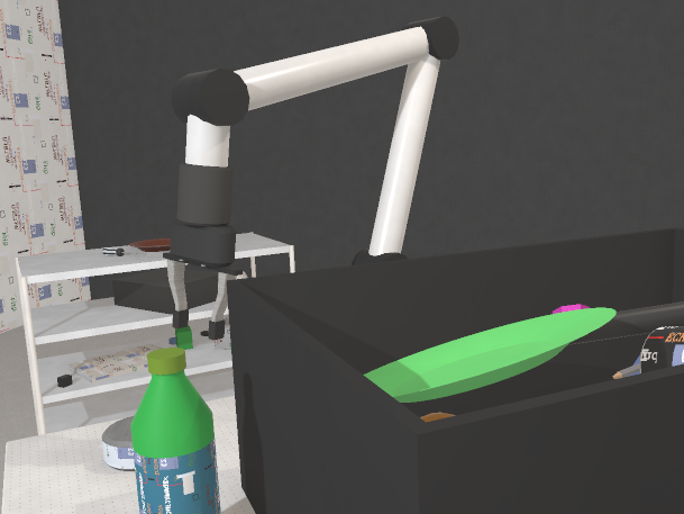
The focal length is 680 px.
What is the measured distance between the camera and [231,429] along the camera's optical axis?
0.863 m

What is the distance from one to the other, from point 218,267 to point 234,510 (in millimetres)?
251

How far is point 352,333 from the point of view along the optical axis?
72.7cm

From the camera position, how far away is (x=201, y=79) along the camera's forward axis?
0.709 meters

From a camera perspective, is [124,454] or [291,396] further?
[124,454]

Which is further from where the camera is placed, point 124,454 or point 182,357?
point 124,454

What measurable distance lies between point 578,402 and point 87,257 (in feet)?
5.094

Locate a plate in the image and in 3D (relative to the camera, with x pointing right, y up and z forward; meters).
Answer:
(485, 355), at (0.136, -0.093, 0.640)

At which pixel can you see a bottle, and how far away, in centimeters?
(175,453), 54.5 centimeters

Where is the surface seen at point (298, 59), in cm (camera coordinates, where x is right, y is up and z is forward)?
(-5.1, 23.2, 80.7)

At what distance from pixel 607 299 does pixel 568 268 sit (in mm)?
78

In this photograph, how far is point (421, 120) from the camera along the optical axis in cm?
95.8

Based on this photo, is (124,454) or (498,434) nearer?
(498,434)

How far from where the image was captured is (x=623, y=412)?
35.9 centimetres

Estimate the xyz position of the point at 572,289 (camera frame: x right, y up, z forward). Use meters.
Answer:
(0.283, -0.040, 0.831)

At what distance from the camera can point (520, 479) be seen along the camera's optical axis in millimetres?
339

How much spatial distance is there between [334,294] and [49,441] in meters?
0.422

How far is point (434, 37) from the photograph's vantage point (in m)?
0.943

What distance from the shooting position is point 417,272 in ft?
2.448
